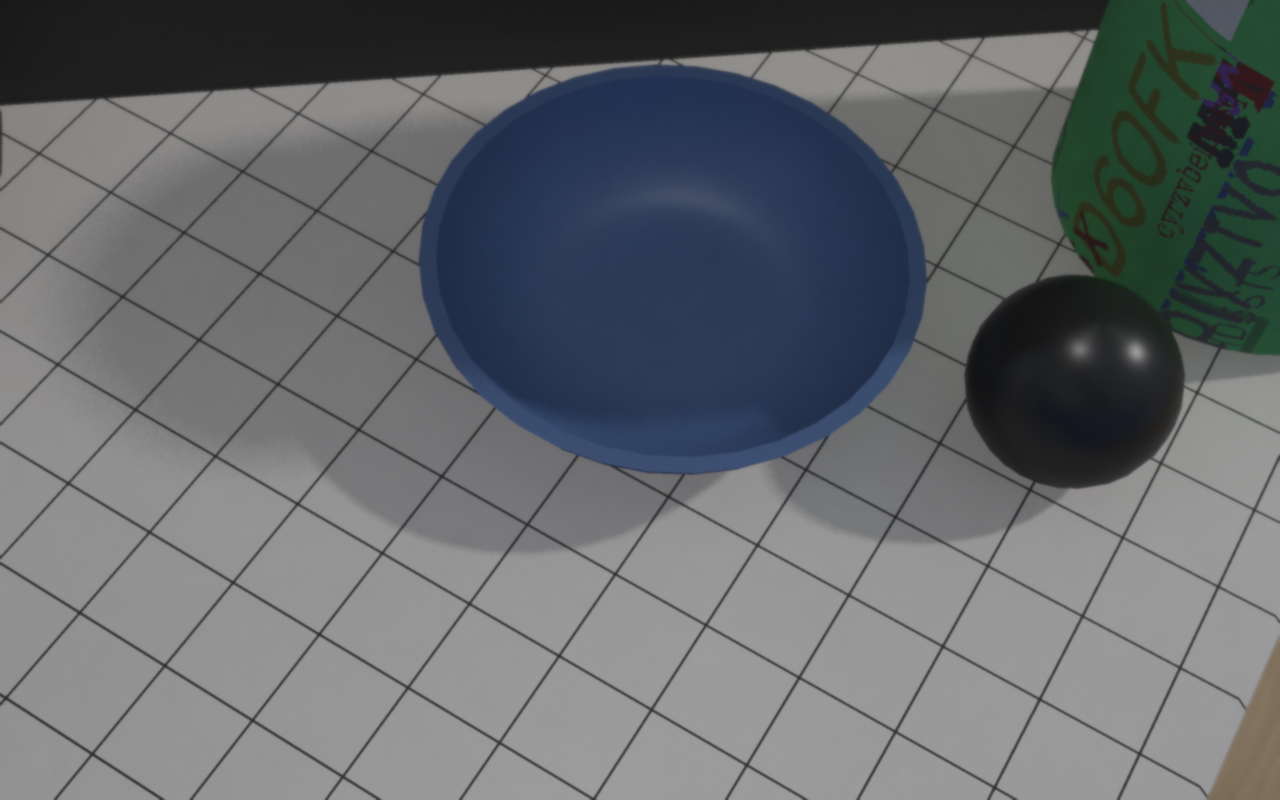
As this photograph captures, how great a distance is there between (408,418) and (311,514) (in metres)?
0.025

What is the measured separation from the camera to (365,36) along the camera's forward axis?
1.121 ft

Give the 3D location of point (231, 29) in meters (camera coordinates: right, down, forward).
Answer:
(-0.078, -0.071, 0.336)

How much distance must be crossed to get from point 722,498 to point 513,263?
5.9 cm

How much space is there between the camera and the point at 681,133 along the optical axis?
0.332m

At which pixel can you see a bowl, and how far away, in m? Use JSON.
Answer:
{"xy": [672, 269], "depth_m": 0.325}

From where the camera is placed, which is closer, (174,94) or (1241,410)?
(1241,410)

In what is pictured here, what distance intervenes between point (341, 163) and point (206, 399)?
5.8cm

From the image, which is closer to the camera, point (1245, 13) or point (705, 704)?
point (1245, 13)

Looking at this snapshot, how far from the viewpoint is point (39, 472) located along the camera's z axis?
0.989 feet

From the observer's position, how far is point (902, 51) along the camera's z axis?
36.3 centimetres

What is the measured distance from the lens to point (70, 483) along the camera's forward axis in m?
0.301

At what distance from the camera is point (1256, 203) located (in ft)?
0.942

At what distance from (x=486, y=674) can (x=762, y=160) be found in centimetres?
11.1

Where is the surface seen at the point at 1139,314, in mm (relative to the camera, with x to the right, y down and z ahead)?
(81, -14, 286)

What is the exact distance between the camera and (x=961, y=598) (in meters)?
0.296

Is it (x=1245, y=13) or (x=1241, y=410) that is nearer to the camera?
(x=1245, y=13)

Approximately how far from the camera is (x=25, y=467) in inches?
11.88
